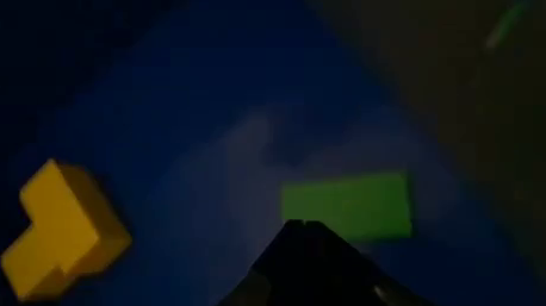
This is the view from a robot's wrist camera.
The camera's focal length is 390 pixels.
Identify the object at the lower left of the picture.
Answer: It is a yellow block with a notched, angular shape.
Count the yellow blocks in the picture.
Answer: There is one yellow block.
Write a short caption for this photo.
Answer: Colourful blocks on a dark blue surface
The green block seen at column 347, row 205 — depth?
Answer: Somewhere near 18.2 centimeters.
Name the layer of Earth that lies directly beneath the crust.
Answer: The mantle
